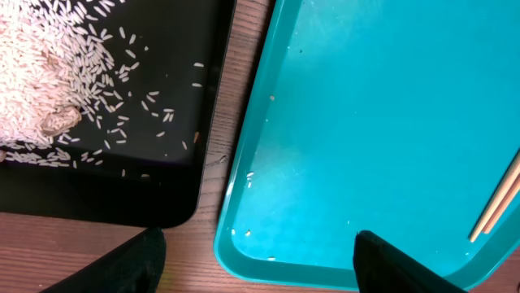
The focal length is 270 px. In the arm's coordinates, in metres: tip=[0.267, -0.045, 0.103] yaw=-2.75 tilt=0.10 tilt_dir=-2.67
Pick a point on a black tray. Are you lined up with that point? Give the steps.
Black tray: pixel (162, 179)
Going straight down, the gripper lands at: (245, 133)
Offset right in the image ≈ -0.065 m
Offset up in the image ≈ -0.041 m
Image right, in the arm's axes = (cos(yaw), sin(yaw)) = (cos(-2.75), sin(-2.75)) = (-0.924, -0.382)
Image up, in the arm's axes = (-sin(yaw), cos(yaw)) = (0.382, -0.924)
Move = offset right · image right + offset up · image up = -0.065 · (-0.924, -0.382) + (-0.041) · (0.382, -0.924) = (0.044, 0.063) m
Target = tip + move = (0.267, -0.045) + (0.044, 0.063) = (0.311, 0.018) m
Distance to move = √(0.044² + 0.063²) = 0.077 m
Lined up (within 0.02 m)? 0.077 ≥ 0.02, so no
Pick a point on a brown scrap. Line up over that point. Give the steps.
Brown scrap: pixel (60, 122)
Going straight down, the gripper lands at: (245, 133)
Offset right in the image ≈ -0.124 m
Offset up in the image ≈ 0.010 m
Image right, in the arm's axes = (cos(yaw), sin(yaw)) = (cos(-2.75), sin(-2.75)) = (-0.924, -0.382)
Image up, in the arm's axes = (-sin(yaw), cos(yaw)) = (0.382, -0.924)
Move = offset right · image right + offset up · image up = -0.124 · (-0.924, -0.382) + 0.010 · (0.382, -0.924) = (0.118, 0.038) m
Target = tip + move = (0.267, -0.045) + (0.118, 0.038) = (0.385, -0.007) m
Distance to move = √(0.118² + 0.038²) = 0.124 m
Already lined up (within 0.02 m)? 0.124 ≥ 0.02, so no
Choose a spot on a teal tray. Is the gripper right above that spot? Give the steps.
Teal tray: pixel (366, 122)
Going straight down, the gripper lands at: (245, 133)
Offset right in the image ≈ 0.095 m
Offset up in the image ≈ 0.002 m
Image right, in the arm's axes = (cos(yaw), sin(yaw)) = (cos(-2.75), sin(-2.75)) = (-0.924, -0.382)
Image up, in the arm's axes = (-sin(yaw), cos(yaw)) = (0.382, -0.924)
Move = offset right · image right + offset up · image up = 0.095 · (-0.924, -0.382) + 0.002 · (0.382, -0.924) = (-0.087, -0.038) m
Target = tip + move = (0.267, -0.045) + (-0.087, -0.038) = (0.180, -0.083) m
Distance to move = √((-0.087)² + (-0.038)²) = 0.095 m
Lined up (within 0.02 m)? 0.095 ≥ 0.02, so no
